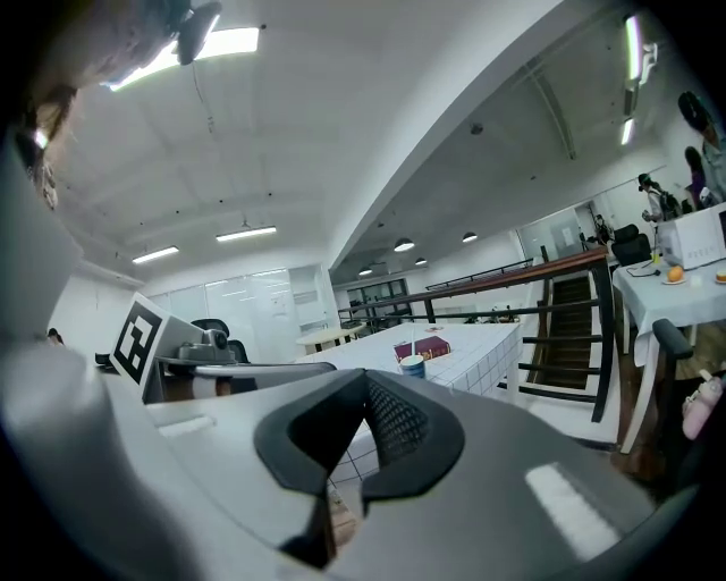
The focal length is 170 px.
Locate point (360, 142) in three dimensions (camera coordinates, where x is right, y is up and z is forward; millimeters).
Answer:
(-97, 1902, 1857)

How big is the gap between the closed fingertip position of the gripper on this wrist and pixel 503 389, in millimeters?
1419

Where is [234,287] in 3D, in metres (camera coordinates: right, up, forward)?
(-3.215, -0.027, 3.511)

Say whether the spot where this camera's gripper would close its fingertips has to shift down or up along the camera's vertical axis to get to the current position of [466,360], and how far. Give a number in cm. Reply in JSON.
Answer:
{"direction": "down", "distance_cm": 21.1}

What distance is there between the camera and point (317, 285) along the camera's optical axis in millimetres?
4556

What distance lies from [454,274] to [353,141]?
5956mm

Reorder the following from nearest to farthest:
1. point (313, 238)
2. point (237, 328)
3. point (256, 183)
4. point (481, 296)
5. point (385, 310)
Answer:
point (256, 183) < point (237, 328) < point (313, 238) < point (481, 296) < point (385, 310)

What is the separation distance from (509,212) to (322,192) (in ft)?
17.459

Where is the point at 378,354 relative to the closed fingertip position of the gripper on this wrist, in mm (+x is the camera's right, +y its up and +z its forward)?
(65, -314, 775)

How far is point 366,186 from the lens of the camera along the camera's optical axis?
1.946 metres

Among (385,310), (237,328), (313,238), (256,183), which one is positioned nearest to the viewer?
(256,183)

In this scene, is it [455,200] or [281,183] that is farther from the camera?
[455,200]

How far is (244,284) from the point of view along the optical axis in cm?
361.8

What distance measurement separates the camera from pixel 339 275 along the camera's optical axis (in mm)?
6104

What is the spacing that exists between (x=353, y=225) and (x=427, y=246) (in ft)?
15.886

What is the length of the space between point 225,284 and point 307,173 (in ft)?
10.470

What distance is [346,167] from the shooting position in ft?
7.780

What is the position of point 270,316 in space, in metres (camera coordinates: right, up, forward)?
(-2.341, -0.713, 3.772)

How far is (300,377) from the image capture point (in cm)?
11.0

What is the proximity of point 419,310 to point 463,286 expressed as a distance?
21.868 ft

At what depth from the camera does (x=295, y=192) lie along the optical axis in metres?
3.272

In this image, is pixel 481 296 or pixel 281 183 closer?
pixel 281 183

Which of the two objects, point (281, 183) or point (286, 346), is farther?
point (286, 346)

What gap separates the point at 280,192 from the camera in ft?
10.215

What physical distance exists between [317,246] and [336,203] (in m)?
1.573

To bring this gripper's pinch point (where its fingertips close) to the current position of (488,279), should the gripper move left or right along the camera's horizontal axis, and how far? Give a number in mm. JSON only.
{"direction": "right", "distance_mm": 764}

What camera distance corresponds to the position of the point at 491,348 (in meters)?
0.542
